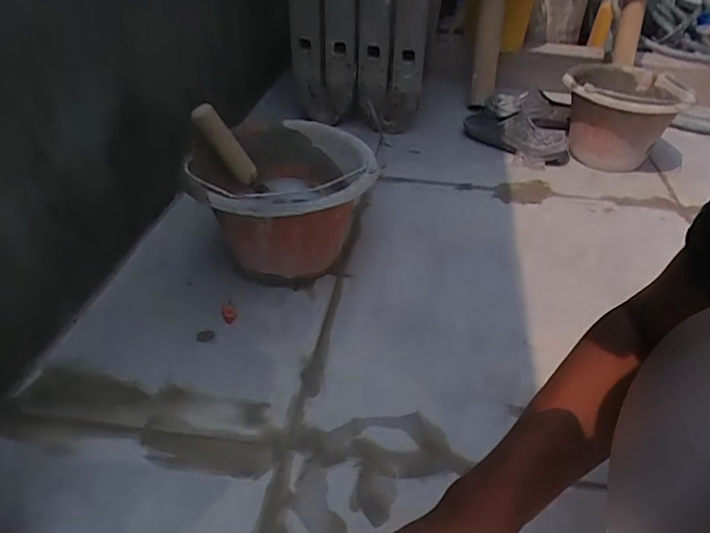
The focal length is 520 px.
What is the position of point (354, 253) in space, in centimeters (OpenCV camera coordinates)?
(0.0, -2.0, 80.2)

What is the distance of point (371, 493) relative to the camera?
1.682 feet

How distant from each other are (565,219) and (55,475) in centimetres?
81.1

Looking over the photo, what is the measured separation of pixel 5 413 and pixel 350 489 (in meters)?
0.373

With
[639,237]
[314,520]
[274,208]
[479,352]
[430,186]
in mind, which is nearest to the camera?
[314,520]

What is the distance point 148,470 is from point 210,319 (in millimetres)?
215

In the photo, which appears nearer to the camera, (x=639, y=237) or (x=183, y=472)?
(x=183, y=472)

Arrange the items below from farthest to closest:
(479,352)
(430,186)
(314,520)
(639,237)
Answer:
(430,186)
(639,237)
(479,352)
(314,520)

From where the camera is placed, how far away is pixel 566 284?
0.789m

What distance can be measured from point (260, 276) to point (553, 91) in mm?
961

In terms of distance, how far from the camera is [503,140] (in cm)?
109.3

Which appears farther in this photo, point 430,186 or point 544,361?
point 430,186

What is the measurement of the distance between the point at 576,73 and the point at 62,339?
3.431 feet

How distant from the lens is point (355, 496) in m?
0.509

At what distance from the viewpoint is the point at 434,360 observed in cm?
65.8

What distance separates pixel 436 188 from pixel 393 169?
0.309 ft

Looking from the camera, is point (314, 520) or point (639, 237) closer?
point (314, 520)

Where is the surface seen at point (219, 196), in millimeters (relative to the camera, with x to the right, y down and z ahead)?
(-151, -79, 597)

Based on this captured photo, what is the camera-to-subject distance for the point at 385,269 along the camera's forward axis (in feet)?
2.575

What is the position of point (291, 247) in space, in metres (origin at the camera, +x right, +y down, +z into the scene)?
(-0.082, -0.024, 0.680)

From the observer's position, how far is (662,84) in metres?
1.080

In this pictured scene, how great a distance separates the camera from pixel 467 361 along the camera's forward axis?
0.659m

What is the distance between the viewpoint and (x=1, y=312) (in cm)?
58.2
